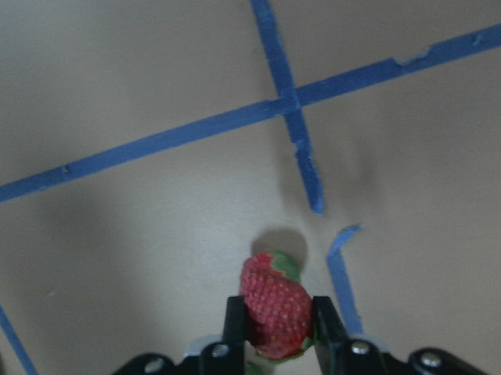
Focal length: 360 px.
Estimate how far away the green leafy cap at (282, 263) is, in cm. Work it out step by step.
Physical size ≈ 2.2 cm
Endpoints: (267, 253), (299, 274)
Size in the image = sqrt((299 - 267)^2 + (274 - 253)^2) = 38 px
Depth = focal length * physical size / size in the image = 360 * 2.2 / 38 = 20.8 cm
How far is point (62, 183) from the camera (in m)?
0.221
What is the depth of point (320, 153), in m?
0.193
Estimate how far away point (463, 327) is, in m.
0.211
